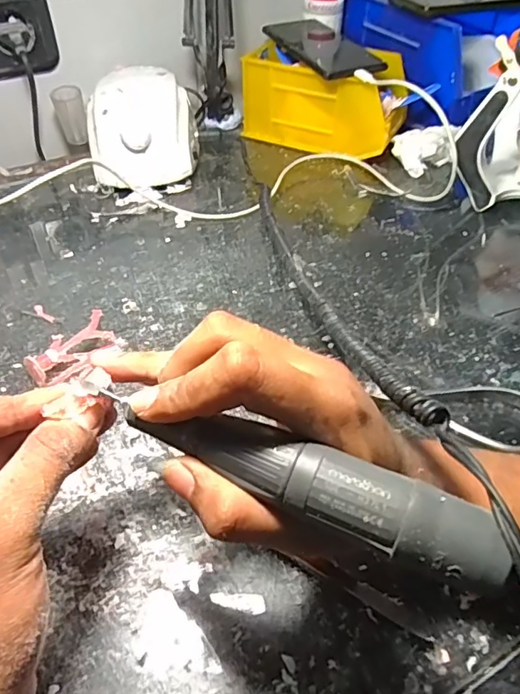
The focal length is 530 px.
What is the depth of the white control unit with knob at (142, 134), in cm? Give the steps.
Edges: (144, 66), (145, 188)
Real span: about 12.7 cm
Span in pixels = sqrt((145 - 144)^2 + (188 - 66)^2) = 122 px
Depth = focal length * real span / span in pixels = 530 * 12.7 / 122 = 55.2 cm
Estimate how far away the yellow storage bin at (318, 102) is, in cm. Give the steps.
Edges: (241, 94), (406, 108)
Real span: about 18.8 cm
Span in pixels = sqrt((406 - 241)^2 + (108 - 94)^2) = 166 px
Depth = focal length * real span / span in pixels = 530 * 18.8 / 166 = 60.0 cm
